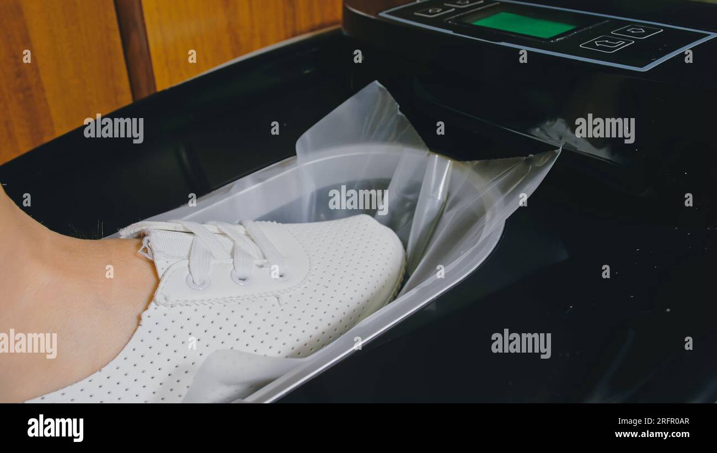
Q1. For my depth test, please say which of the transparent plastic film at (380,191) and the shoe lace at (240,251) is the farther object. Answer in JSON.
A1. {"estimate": "transparent plastic film"}

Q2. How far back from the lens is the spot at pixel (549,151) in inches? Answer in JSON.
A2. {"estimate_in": 17.8}

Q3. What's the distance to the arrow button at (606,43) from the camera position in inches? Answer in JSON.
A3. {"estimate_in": 17.9}

